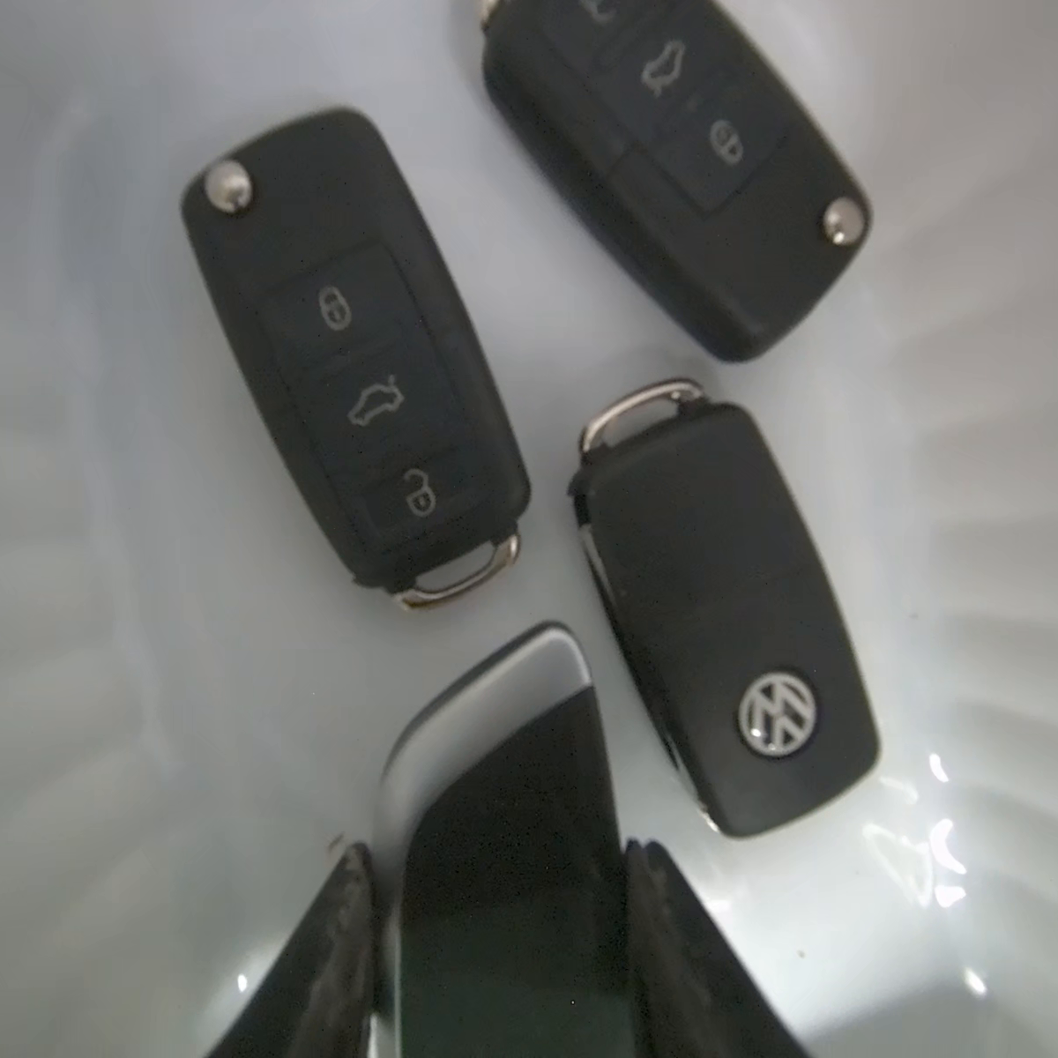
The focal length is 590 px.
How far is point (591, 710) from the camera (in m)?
0.088
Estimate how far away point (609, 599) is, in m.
0.094
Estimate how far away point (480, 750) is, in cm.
8.5
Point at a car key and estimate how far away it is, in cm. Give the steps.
Position in the image: (333, 292)
Edges: (259, 410), (467, 317)
Span in pixels = √((467 - 259)² + (410 - 317)²) = 228 px
Physical span ≈ 3.3 cm
Distance from the camera = focal length × physical span / span in pixels = 590 × 3.3 / 228 = 8.5 cm
